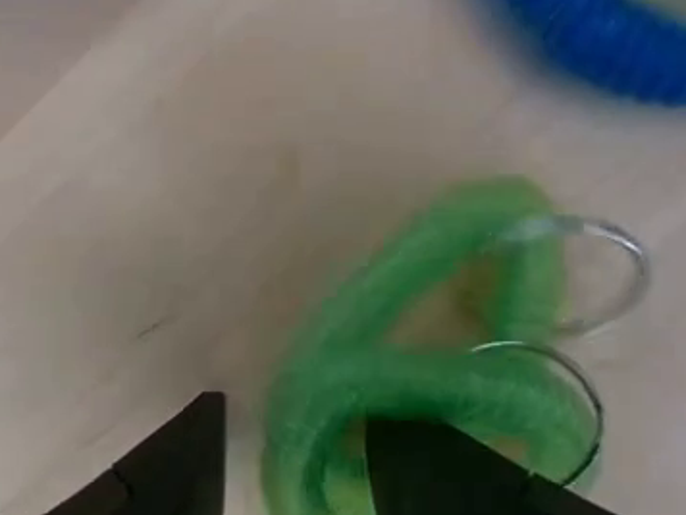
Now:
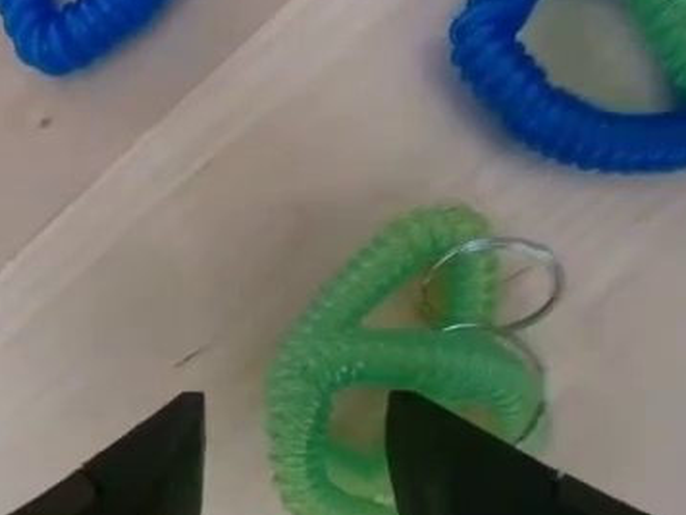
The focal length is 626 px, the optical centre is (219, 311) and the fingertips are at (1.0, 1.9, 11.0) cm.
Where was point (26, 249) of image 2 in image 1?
out of view
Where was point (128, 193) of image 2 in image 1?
[68, 129]
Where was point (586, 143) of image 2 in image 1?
[651, 67]
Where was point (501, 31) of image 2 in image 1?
out of view
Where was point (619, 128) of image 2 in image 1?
out of view
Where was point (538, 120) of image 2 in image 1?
[591, 36]
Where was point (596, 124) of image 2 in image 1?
[667, 41]
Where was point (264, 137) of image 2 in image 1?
[239, 60]
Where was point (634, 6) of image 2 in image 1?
out of view
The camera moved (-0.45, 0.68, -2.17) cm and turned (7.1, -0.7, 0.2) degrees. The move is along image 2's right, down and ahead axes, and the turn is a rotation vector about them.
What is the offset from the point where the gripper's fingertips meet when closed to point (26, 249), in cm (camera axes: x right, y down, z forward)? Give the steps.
Match in image 1: out of view, so can't triangulate
Depth ≈ 12.4 cm
Right of the camera = (x - centre x) * depth / focal length = (26 - 219) * 12.4 / 626 = -3.8 cm
Down from the camera = (y - centre y) * depth / focal length = (249 - 311) * 12.4 / 626 = -1.2 cm
From the fingertips = (right, down, depth) - fingertips = (-3.8, -1.2, 12.4) - (1.0, 1.9, 11.0) = (-4.8, -3.1, 1.4) cm
If I closed now, would that point be between the fingertips? no
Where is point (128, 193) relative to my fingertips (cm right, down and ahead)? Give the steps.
Match in image 1: (68, 129)
Lens distortion: small
With the camera's turn undone = (68, 129) rotated by (-7.1, 0.7, -0.2) degrees = (80, 211)
Disparity in x = 80 - 128 = -48 px
Pixels from centre = 80 - 219 = -139 px
Depth = (focal length * move right - pixels from centre * move ahead) / disparity = (626 * (-0.45) - (-139) * (-2.17)) / (-48) = (-281.7 - 301.63) / (-48) = -583.33 / (-48) = 12.2 cm
Right of the camera = (x - centre x) * depth / focal length = (128 - 219) * 12.2 / 626 = -1.8 cm
Down from the camera = (y - centre y) * depth / focal length = (193 - 311) * 12.2 / 626 = -2.3 cm
From the fingertips = (right, down, depth) - fingertips = (-1.8, -2.3, 12.2) - (1.0, 1.9, 11.0) = (-2.8, -4.2, 1.2) cm
If I closed now, would that point be between the fingertips? no
